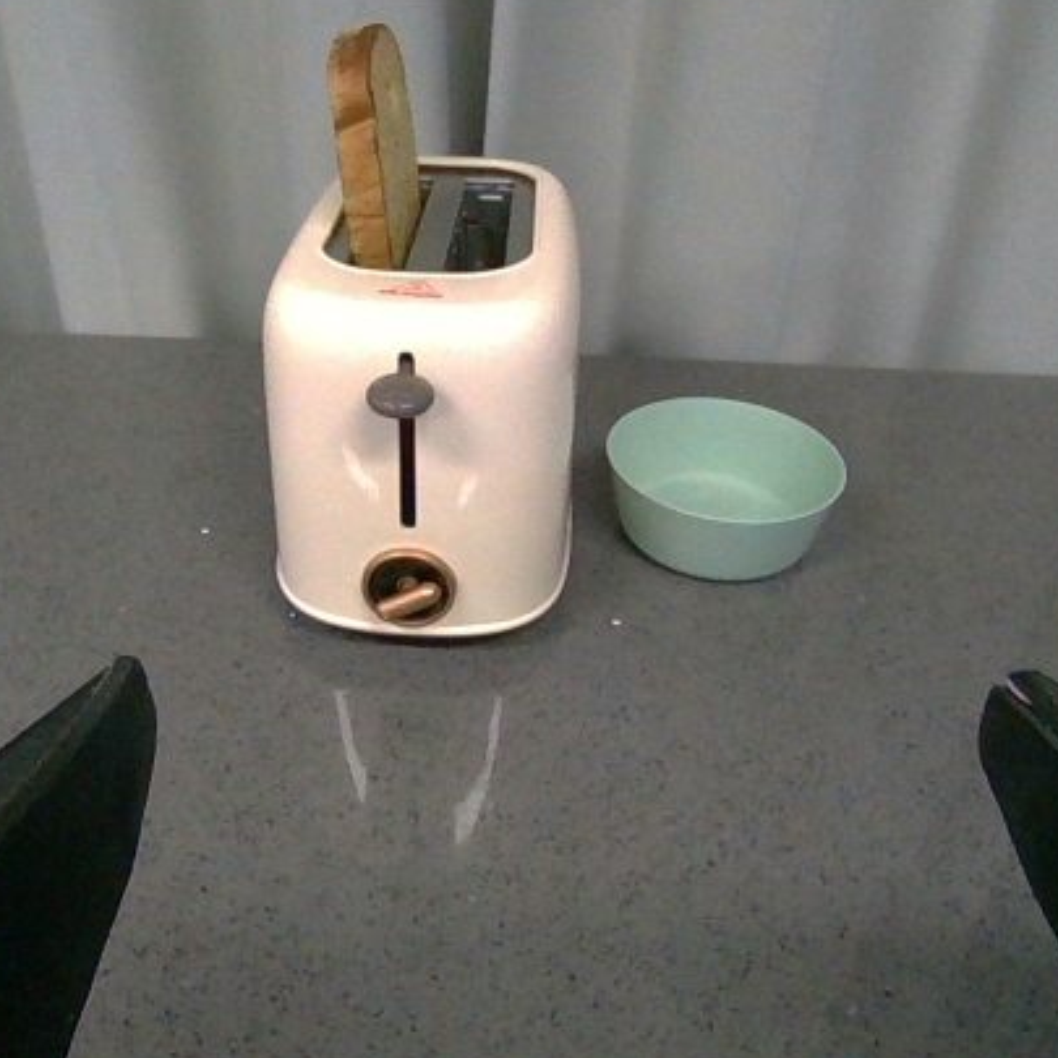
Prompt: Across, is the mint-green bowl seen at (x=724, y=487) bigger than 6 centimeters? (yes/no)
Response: Yes

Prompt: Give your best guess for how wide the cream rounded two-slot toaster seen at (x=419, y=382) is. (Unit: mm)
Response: 120

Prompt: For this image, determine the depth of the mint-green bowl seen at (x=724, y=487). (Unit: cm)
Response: 57.1

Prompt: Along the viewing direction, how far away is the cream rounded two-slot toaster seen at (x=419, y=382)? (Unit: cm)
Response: 37.5

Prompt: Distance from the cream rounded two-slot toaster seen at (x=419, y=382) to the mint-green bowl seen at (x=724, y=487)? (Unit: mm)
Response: 255

